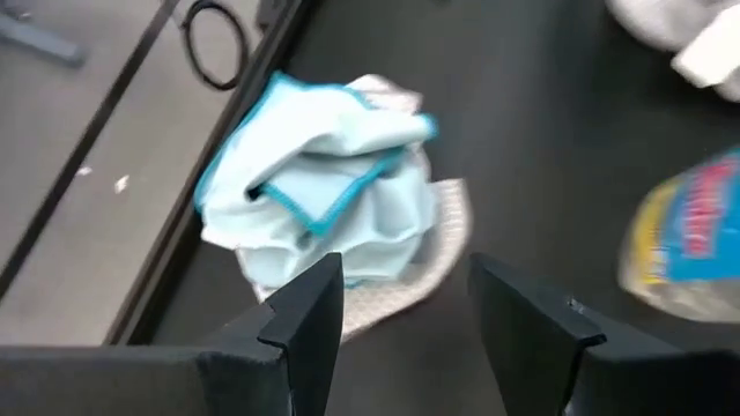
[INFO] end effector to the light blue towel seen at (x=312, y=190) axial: 9.7 centimeters
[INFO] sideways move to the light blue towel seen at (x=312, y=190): left: 4.3 centimeters
